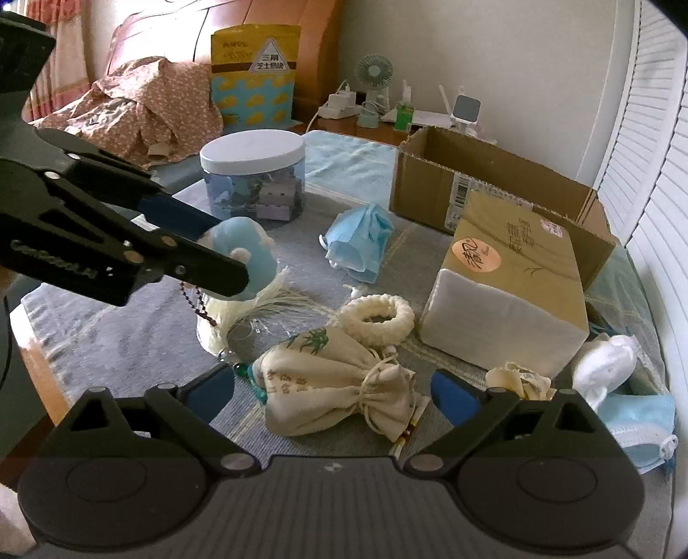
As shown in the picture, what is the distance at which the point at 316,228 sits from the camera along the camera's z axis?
0.289 meters

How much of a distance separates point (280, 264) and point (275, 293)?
0.035 metres

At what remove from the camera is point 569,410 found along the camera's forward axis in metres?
0.071

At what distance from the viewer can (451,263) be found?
16.3 centimetres

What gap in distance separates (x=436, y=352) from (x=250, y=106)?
854 millimetres

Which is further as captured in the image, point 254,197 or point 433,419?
point 254,197

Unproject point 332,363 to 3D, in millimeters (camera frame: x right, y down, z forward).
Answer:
(-1, 31, 146)

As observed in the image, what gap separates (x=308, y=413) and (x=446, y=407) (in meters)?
0.059

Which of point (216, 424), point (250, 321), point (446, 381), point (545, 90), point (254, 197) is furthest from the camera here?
point (545, 90)

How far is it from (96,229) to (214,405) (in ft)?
0.249

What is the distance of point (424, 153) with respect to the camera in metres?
0.364

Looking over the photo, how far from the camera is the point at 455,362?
18.7 centimetres

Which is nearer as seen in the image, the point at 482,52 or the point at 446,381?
the point at 446,381

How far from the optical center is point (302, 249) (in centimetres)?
26.5

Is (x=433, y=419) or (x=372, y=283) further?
(x=372, y=283)

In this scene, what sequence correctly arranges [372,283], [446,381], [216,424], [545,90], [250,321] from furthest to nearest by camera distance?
[545,90]
[372,283]
[250,321]
[216,424]
[446,381]

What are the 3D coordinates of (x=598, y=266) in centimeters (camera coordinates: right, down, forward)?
(24.3, -2.8, 22.0)

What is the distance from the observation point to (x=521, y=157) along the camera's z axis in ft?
1.020

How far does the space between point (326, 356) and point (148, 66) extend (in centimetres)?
109.9

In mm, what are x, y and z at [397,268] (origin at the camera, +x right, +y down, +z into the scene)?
(50, -23, 252)

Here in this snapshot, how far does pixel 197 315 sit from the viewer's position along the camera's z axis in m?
0.202

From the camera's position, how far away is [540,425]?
63 millimetres

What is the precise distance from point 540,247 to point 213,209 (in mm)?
280
